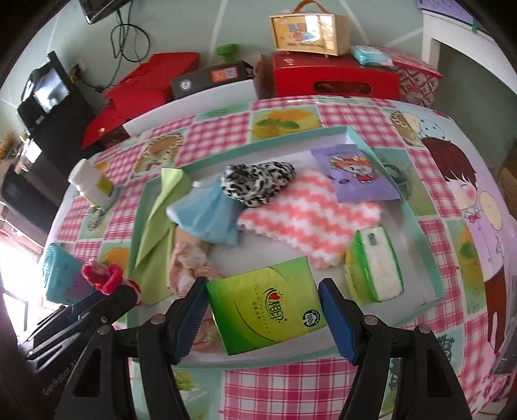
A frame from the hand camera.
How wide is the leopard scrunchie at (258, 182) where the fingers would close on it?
The leopard scrunchie at (258, 182): about 4.1 cm.
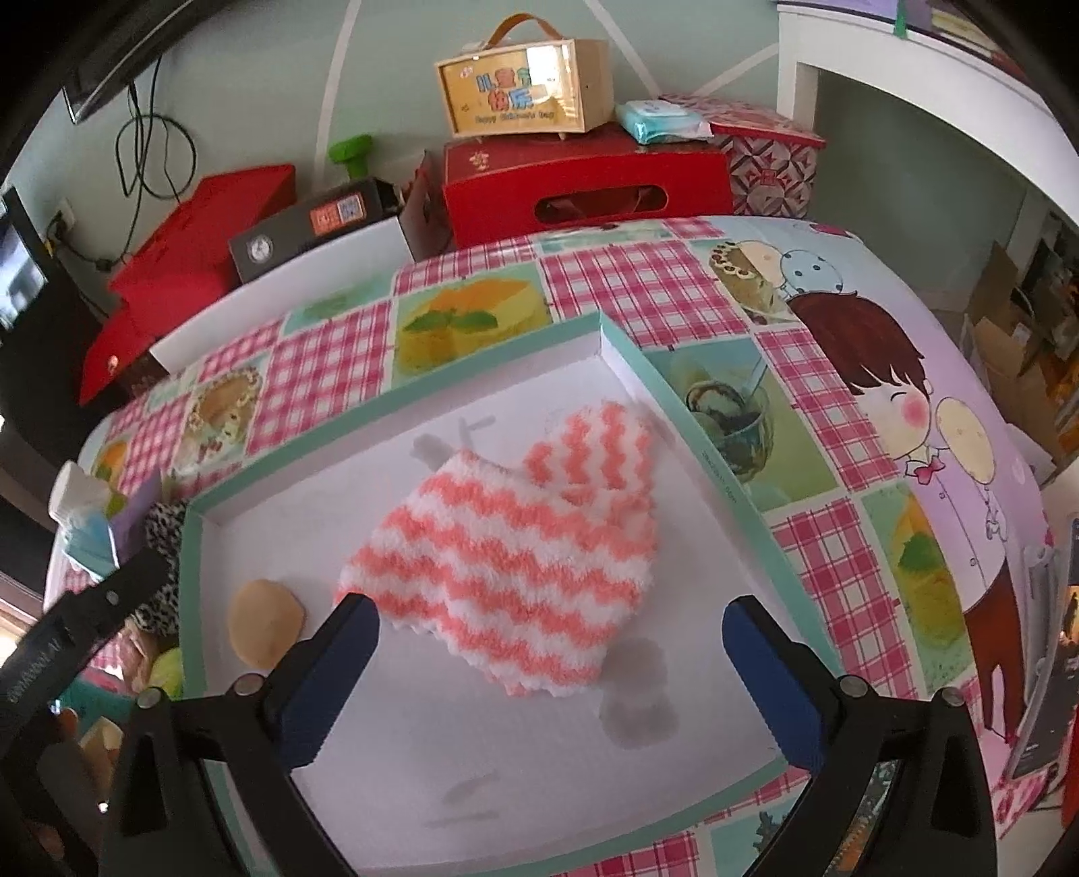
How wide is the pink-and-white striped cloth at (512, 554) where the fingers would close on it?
The pink-and-white striped cloth at (512, 554): about 9.0 cm.
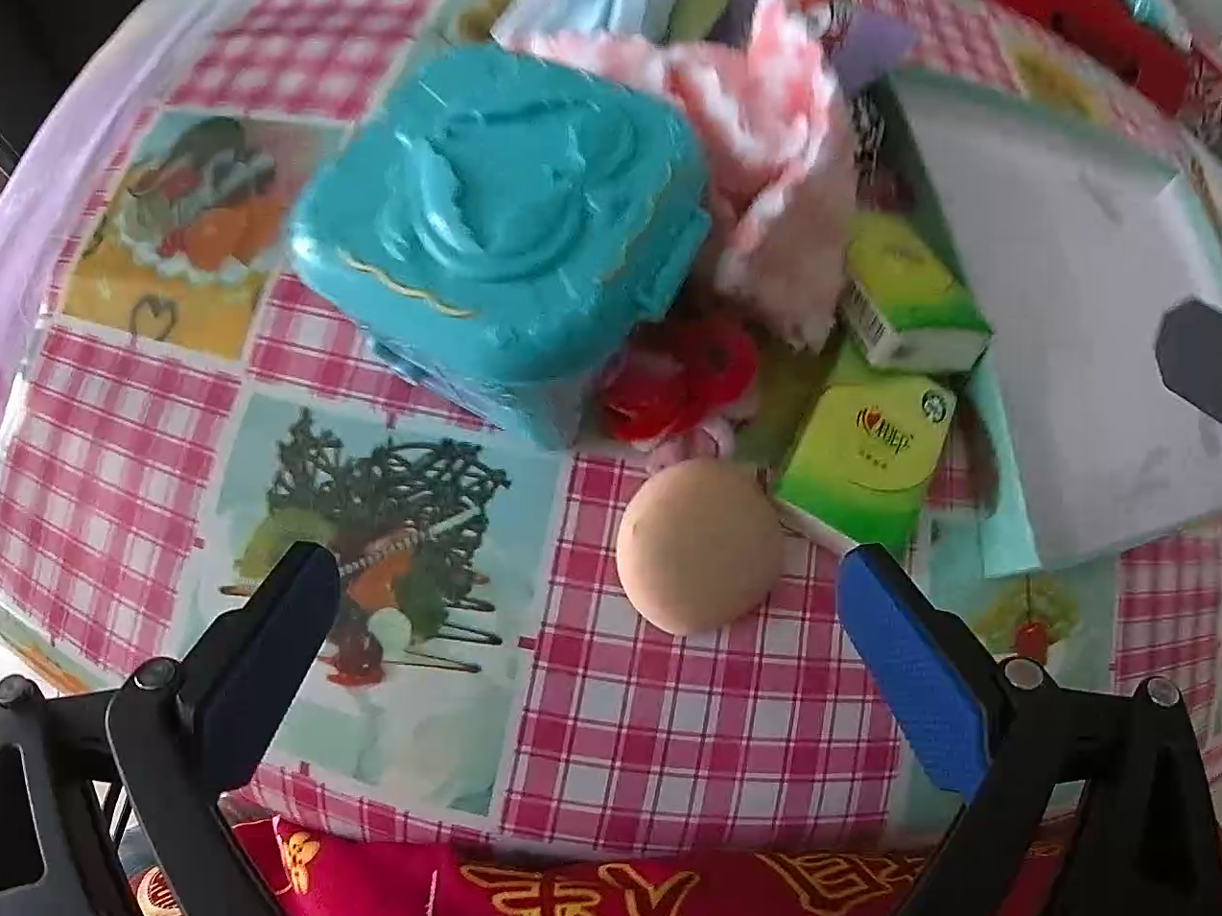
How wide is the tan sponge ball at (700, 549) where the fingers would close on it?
The tan sponge ball at (700, 549): about 5.2 cm.
